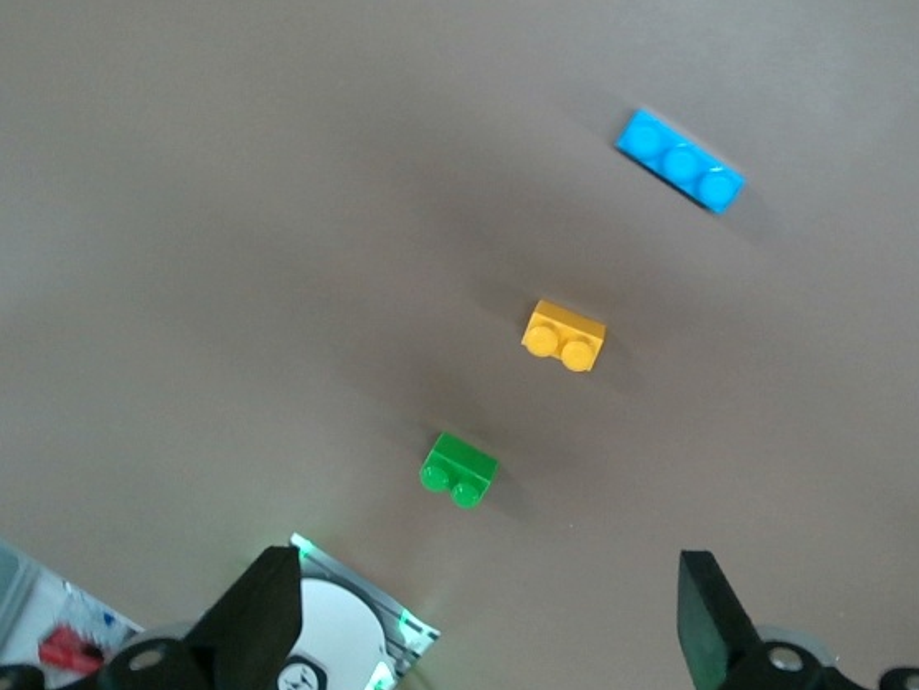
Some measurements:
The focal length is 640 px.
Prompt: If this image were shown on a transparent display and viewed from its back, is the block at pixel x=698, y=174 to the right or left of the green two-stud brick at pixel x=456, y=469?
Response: left

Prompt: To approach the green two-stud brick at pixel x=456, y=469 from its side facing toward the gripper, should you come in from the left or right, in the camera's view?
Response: right

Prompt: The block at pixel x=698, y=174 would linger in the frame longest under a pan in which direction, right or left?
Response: right

